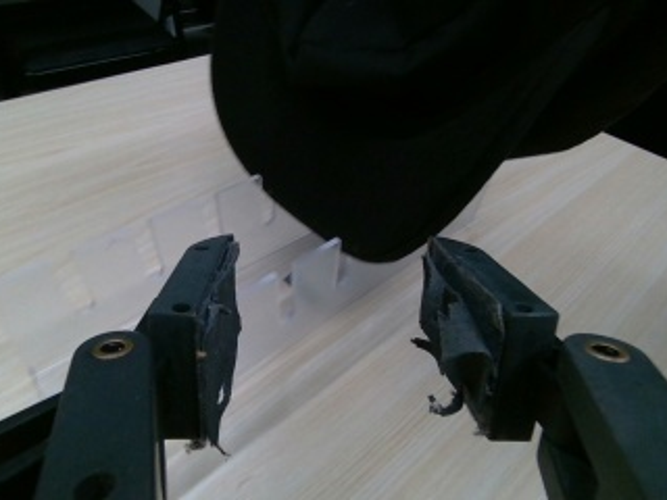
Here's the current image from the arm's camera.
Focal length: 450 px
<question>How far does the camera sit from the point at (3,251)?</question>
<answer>28.0 centimetres.</answer>
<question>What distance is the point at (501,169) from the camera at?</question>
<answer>43.3 centimetres.</answer>
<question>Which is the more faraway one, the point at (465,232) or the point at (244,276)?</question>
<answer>The point at (465,232).</answer>
